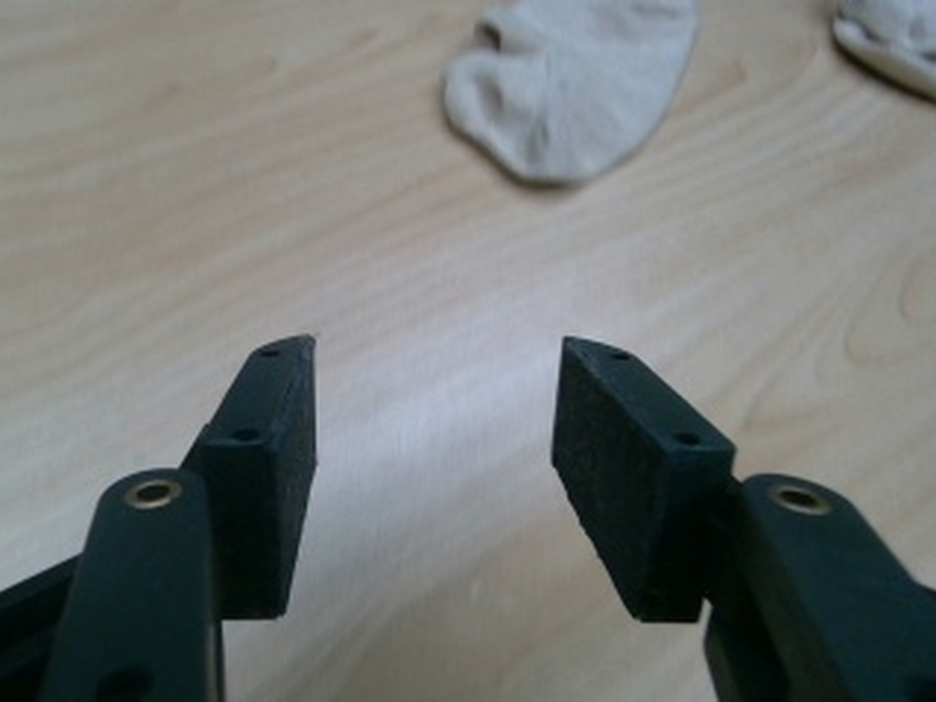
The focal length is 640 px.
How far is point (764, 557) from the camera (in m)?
0.061
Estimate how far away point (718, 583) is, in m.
0.072
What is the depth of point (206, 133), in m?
0.241
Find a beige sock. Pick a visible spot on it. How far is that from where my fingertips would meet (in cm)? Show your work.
Where the fingertips would meet: at (431, 393), depth ≈ 11.4 cm
Beige sock: at (560, 95), depth ≈ 26.5 cm
Forward = object depth - fingertip depth = 26.5 - 11.4 = 15.1 cm
Right of the fingertips ≈ 6.7 cm
Down from the fingertips ≈ -11.5 cm
Total distance = √(forward² + right² + down²) = √(15.1² + 6.7² + (-11.5)²) = 20.1 cm
